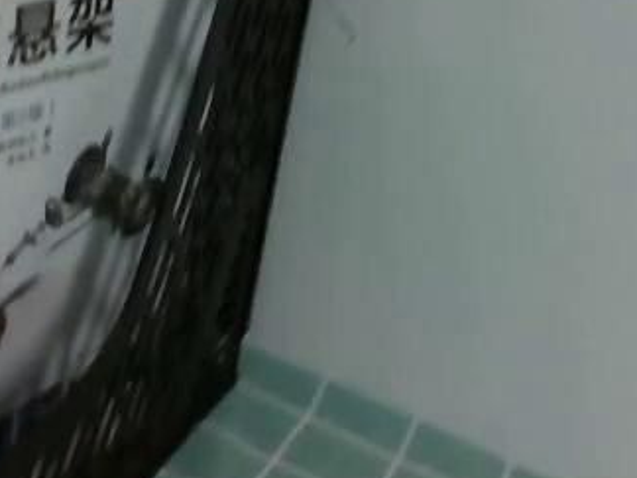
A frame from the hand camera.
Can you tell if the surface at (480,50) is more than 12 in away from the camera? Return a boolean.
True
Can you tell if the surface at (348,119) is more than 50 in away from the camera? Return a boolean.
False
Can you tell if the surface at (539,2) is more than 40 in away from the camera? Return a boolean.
False
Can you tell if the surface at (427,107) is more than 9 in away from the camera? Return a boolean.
True
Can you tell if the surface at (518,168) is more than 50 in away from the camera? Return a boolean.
False
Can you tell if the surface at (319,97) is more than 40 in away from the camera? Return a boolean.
False
